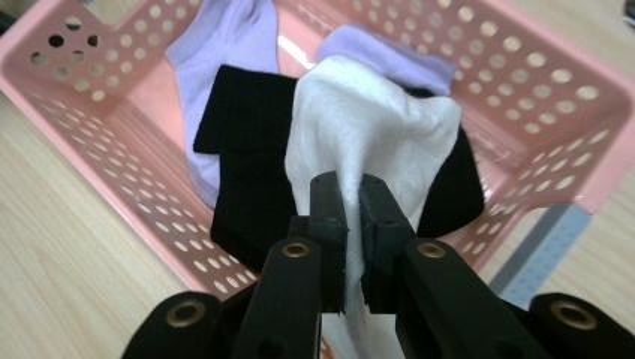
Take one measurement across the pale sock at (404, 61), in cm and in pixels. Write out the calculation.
Real size: about 9.1 cm
Edges: (327, 39), (451, 75)
Size in pixels = sqrt((451 - 327)^2 + (75 - 39)^2) = 129 px
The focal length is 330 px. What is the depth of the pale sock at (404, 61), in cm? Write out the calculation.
Distance from the camera = focal length * real size / size in pixels = 330 * 9.1 / 129 = 23.3 cm
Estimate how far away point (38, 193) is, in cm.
25.8
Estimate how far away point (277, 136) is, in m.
0.221
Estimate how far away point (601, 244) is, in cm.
21.6
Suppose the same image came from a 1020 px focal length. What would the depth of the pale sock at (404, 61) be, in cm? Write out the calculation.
Distance from the camera = focal length * real size / size in pixels = 1020 * 9.1 / 129 = 72.0 cm
